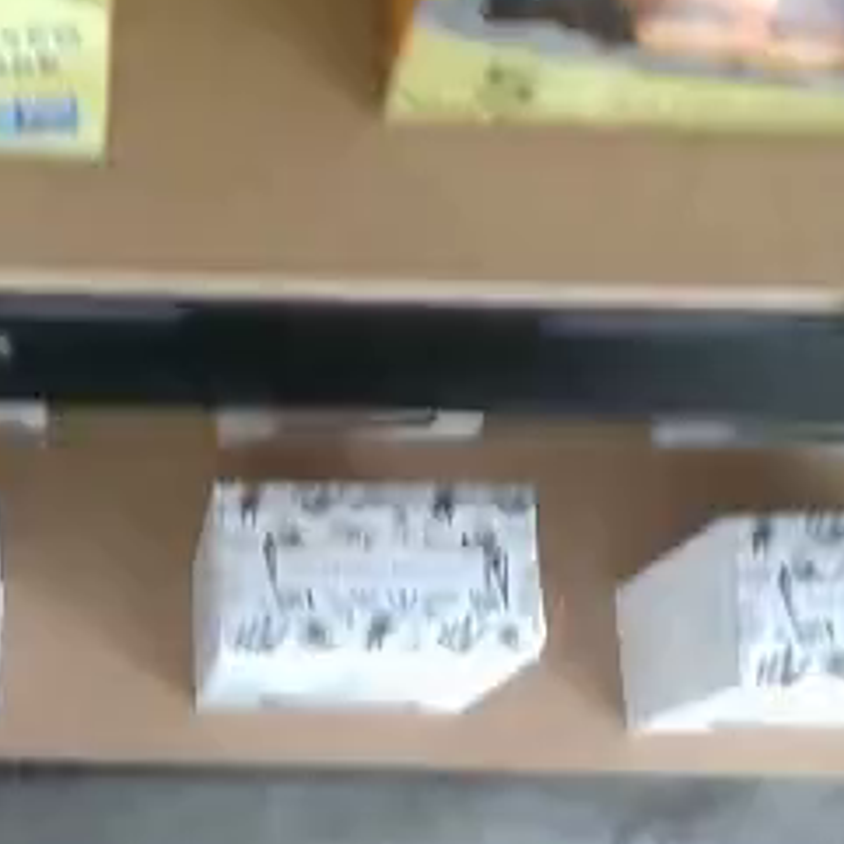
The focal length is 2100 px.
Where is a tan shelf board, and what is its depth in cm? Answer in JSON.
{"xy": [103, 502], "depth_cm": 96.8}
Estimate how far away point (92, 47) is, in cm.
28.8
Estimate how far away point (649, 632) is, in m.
0.904
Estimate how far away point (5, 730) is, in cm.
94.8
